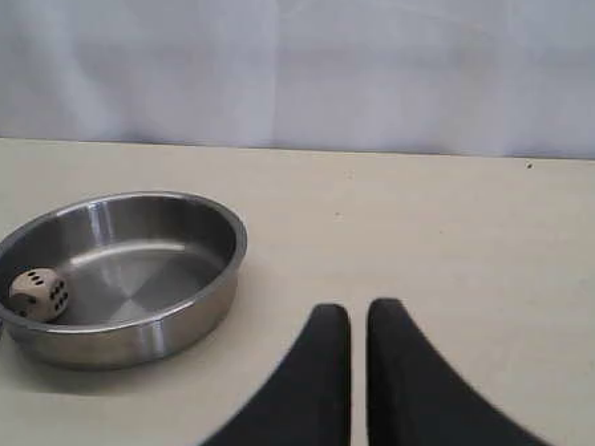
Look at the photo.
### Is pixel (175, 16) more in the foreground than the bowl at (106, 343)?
no

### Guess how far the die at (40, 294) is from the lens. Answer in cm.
46.0 centimetres.

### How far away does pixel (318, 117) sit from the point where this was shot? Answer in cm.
Roughly 69.5 centimetres.

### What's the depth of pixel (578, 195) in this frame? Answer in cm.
Roughly 60.4 centimetres.

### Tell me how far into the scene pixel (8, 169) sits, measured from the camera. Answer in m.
Somewhere near 0.704 metres.

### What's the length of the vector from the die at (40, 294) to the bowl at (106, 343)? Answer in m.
Around 0.088 metres, point to point.

